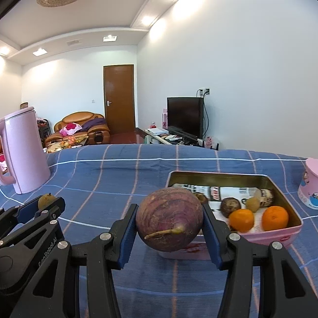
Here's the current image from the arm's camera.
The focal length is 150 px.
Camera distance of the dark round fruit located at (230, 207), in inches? 8.3in, roughly.
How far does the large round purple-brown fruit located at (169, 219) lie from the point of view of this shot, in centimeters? The depth is 8.2cm.
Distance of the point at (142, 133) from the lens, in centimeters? Its depth is about 392.9cm.
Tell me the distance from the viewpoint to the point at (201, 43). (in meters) The point at (201, 43) sits about 1.354m away.
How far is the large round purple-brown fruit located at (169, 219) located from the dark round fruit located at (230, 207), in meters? I get 0.170m.
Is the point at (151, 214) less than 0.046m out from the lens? No
